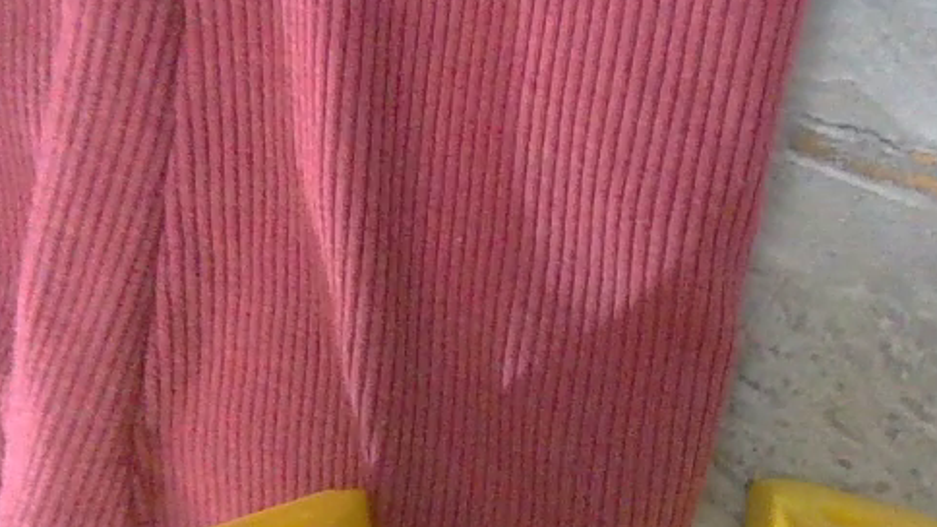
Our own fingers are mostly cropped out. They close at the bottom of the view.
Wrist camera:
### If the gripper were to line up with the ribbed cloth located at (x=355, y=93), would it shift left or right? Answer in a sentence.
Aligning the TCP with the ribbed cloth requires a shift to the left.

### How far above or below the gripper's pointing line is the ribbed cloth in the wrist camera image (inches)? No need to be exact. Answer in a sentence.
Aligning the fingers with the ribbed cloth, as seen in the wrist camera, takes a vertical move of 2 inches up.

